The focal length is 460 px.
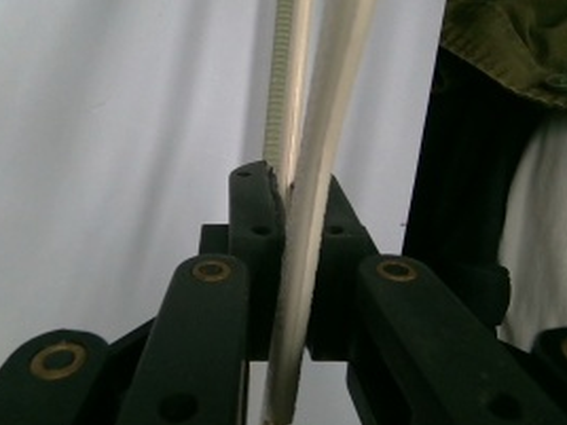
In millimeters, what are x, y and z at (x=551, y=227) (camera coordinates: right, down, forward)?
(118, 6, 212)

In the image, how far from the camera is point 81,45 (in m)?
0.14

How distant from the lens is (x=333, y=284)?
8.5cm

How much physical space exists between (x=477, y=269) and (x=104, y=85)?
0.540ft

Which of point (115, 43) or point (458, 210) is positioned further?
point (458, 210)

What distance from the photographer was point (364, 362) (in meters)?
0.08

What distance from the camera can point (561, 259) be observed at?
204 millimetres

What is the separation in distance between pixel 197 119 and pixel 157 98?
15mm

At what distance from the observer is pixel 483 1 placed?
249 millimetres

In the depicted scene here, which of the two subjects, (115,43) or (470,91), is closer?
(115,43)

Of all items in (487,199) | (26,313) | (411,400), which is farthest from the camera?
(487,199)

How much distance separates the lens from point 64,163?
13.7 cm

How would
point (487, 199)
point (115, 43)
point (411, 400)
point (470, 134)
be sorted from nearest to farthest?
point (411, 400)
point (115, 43)
point (487, 199)
point (470, 134)

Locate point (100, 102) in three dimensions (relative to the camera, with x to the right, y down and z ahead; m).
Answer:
(-0.059, -0.035, 0.143)

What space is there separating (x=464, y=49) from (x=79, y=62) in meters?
0.19

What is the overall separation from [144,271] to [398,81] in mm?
122

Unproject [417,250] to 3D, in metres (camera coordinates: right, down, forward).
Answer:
(0.067, 0.019, 0.238)

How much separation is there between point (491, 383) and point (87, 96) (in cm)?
13.6

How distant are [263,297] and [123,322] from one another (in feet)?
0.23

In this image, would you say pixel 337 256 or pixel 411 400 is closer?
pixel 411 400

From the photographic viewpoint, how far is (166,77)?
0.15 m

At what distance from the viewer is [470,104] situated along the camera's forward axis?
0.26 metres

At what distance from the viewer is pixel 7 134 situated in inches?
5.21
